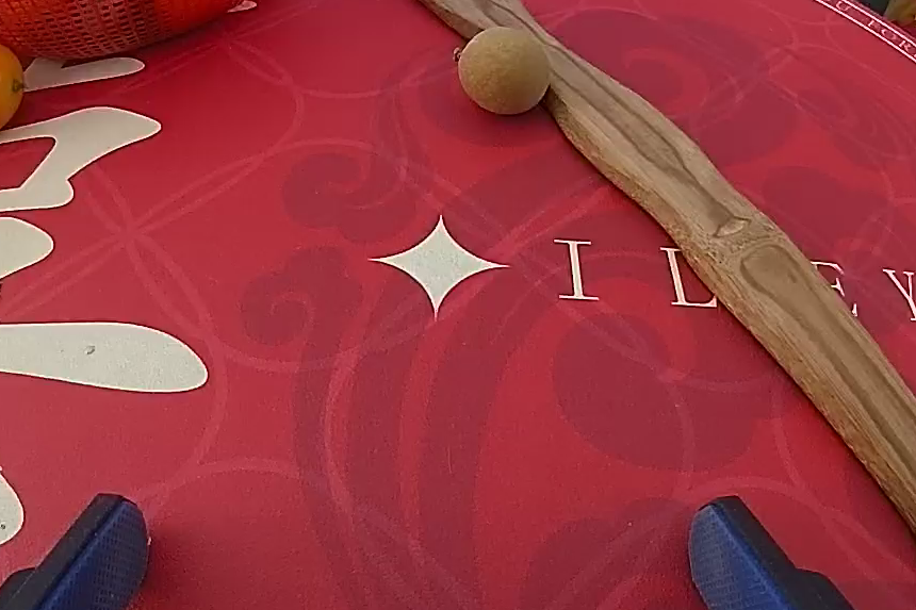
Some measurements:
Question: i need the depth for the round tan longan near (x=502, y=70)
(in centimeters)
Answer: 16.6

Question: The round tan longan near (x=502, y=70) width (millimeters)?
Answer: 25

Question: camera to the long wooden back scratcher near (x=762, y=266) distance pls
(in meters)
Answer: 0.139

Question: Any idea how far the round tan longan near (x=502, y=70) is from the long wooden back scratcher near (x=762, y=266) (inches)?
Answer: 3.3

